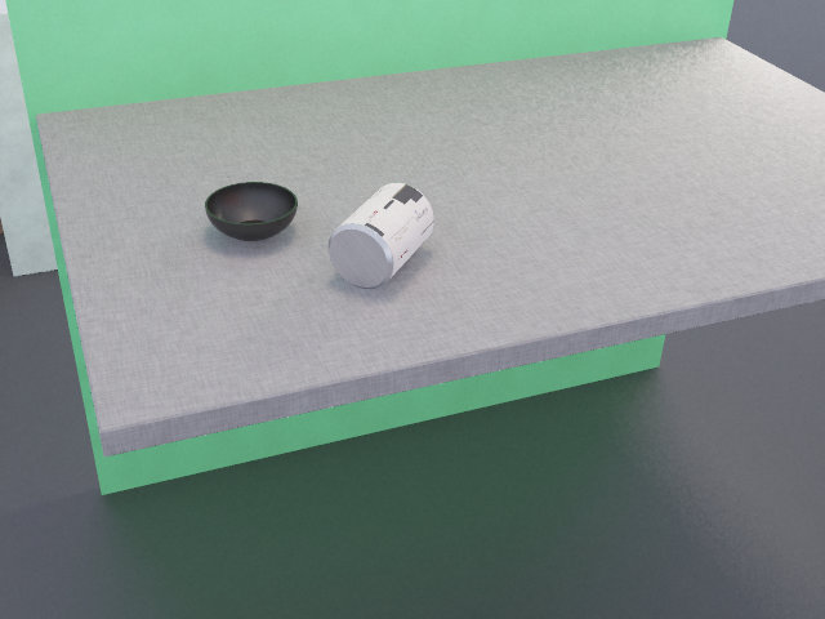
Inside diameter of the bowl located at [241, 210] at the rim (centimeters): 10cm
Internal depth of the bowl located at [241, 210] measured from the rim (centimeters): 3cm
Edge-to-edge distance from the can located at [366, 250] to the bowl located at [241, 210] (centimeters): 7cm
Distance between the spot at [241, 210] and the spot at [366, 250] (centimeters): 21cm
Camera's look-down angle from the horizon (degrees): 34 deg
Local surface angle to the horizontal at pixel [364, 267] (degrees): 90 deg
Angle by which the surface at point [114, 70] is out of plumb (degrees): 0 deg
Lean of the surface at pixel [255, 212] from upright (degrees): 53 deg
